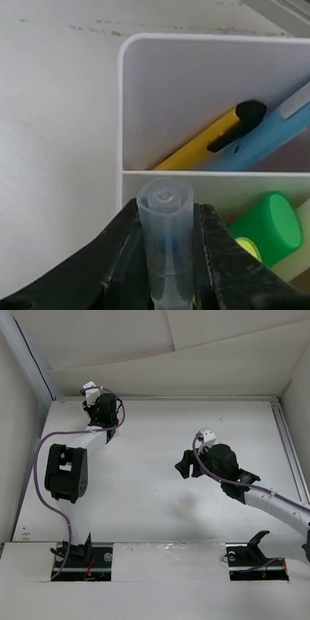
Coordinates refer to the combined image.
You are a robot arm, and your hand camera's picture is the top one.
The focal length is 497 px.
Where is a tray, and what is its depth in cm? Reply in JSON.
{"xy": [190, 86], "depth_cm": 21.9}
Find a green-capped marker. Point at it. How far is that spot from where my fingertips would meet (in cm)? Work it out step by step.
Where the fingertips would meet: at (171, 211), depth ≈ 14.9 cm
Green-capped marker: at (266, 221), depth ≈ 19.9 cm
Forward = object depth − fingertip depth = 19.9 − 14.9 = 5.0 cm
Right of the fingertips ≈ 3.6 cm
Down from the fingertips ≈ 1.0 cm
Total distance = √(forward² + right² + down²) = √(5.0² + 3.6² + 1.0²) = 6.2 cm
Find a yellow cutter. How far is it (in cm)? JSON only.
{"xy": [199, 147], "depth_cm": 25.7}
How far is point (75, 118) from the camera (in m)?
0.326
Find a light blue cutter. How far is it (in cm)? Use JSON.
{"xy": [300, 111], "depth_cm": 20.9}
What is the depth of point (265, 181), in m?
0.196
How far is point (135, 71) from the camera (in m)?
0.201
